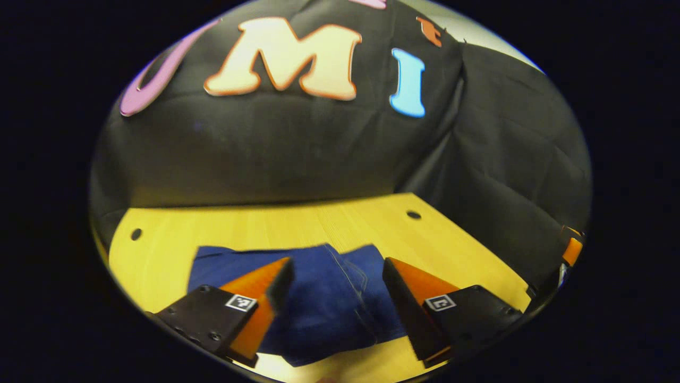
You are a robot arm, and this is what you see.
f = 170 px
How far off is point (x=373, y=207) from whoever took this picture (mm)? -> 497 mm
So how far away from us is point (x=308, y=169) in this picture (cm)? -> 41.5 cm
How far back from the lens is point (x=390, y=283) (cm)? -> 11.7 cm
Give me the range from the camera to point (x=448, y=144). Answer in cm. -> 53.6 cm
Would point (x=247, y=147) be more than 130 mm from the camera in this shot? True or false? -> true
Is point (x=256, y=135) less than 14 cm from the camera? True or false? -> false
